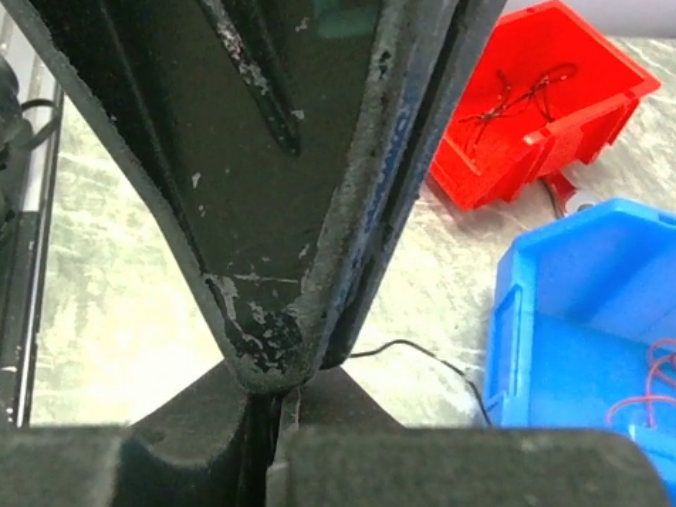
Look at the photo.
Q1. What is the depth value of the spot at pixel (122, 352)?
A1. Approx. 366 millimeters

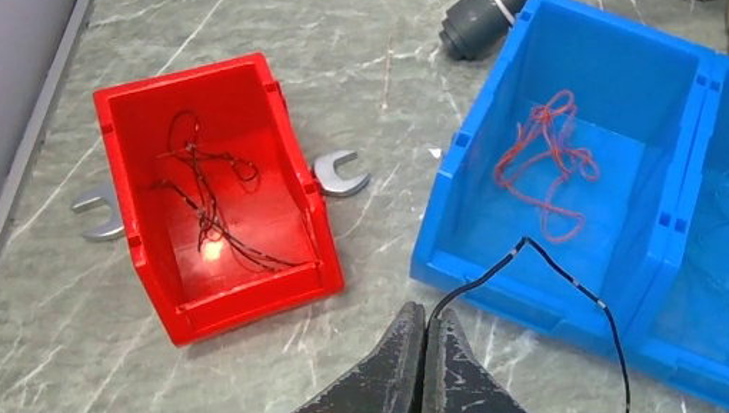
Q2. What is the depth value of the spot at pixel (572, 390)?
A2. Approx. 424 millimeters

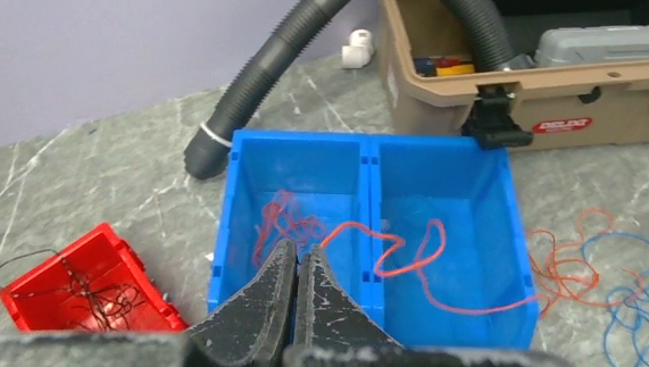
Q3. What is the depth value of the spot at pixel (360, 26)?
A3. Approx. 766 millimeters

